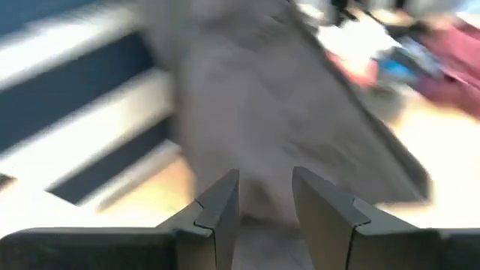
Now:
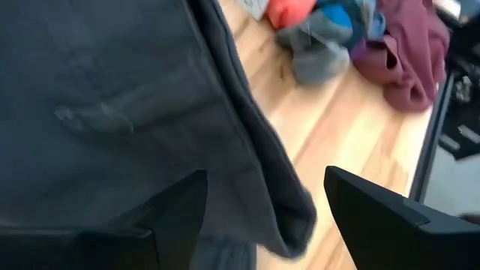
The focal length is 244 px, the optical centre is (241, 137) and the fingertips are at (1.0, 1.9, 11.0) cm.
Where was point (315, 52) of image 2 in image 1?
[382, 98]
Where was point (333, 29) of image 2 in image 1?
[395, 79]
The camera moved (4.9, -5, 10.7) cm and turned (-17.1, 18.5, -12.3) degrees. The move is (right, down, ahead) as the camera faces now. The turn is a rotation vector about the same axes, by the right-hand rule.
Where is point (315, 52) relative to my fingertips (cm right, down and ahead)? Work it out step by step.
In image 1: (382, 98)
Lens distortion: small
With the camera's turn undone = (382, 98) rotated by (17.1, -18.5, 12.3) degrees = (309, 50)
Parallax in x = 309 - 315 = -6 px, too small to triangulate
Depth by eye ≈ 29.6 cm
Right of the camera = (x - centre x) × depth / focal length = (315 - 241) × 29.6 / 244 = 9.0 cm
Down from the camera = (y - centre y) × depth / focal length = (52 - 137) × 29.6 / 244 = -10.3 cm
Offset = (right, down, depth) - fingertips = (9.0, -10.3, 29.6) - (1.0, 1.9, 11.0) = (8.0, -12.2, 18.6) cm
Between the fingers? no
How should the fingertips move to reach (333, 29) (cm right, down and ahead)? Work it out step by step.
In image 1: (395, 79)
Lens distortion: small
With the camera's turn undone = (395, 79) rotated by (17.1, -18.5, 12.3) degrees = (325, 35)
Parallax in x = 325 - 333 = -8 px, too small to triangulate
Depth by eye ≈ 28.9 cm
Right of the camera = (x - centre x) × depth / focal length = (333 - 241) × 28.9 / 244 = 10.9 cm
Down from the camera = (y - centre y) × depth / focal length = (29 - 137) × 28.9 / 244 = -12.8 cm
Offset = (right, down, depth) - fingertips = (10.9, -12.8, 28.9) - (1.0, 1.9, 11.0) = (9.9, -14.7, 17.9) cm
Between the fingers? no
